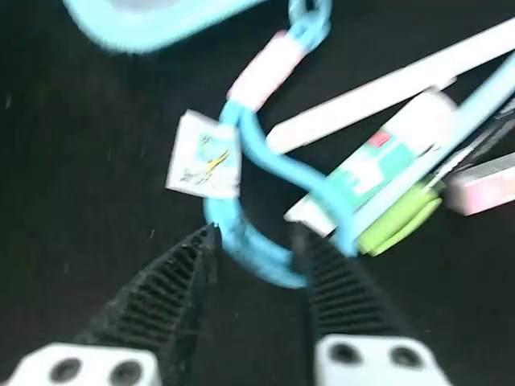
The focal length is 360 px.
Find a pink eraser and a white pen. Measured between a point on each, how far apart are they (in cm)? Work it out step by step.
Pink eraser: pixel (482, 184), depth ≈ 16.8 cm
White pen: pixel (386, 85), depth ≈ 16.2 cm
Difference in the image plane ≈ 6.4 cm
Depth difference = 16.8 - 16.2 = 0.6 cm
Total distance = √(difference in the image plane² + depth difference²) = √(6.4² + 0.6²) = 6.4 cm
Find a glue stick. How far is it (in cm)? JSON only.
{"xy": [386, 156], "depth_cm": 16.0}
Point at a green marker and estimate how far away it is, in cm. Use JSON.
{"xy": [397, 221], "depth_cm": 16.8}
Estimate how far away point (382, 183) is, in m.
0.163
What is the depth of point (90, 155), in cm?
16.1
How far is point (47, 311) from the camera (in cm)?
17.4
